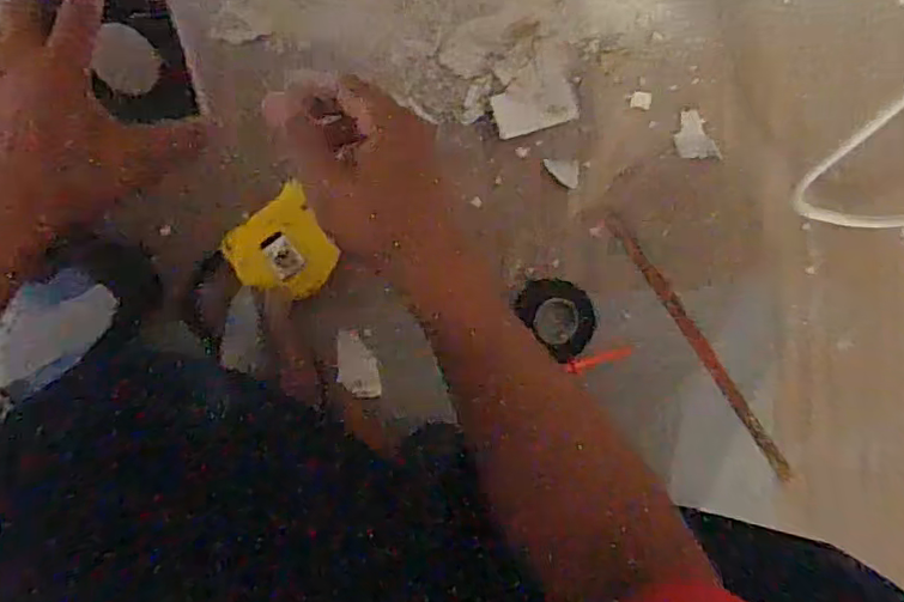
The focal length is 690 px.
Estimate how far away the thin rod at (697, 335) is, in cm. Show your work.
Opposite edges: (608, 212), (792, 479)
Actual size ≈ 29.0 cm
Size in the image = √((792 - 608)² + (479 - 212)²) = 324 px
Distance = focal length · actual size / size in the image = 690 · 29.0 / 324 = 61.8 cm
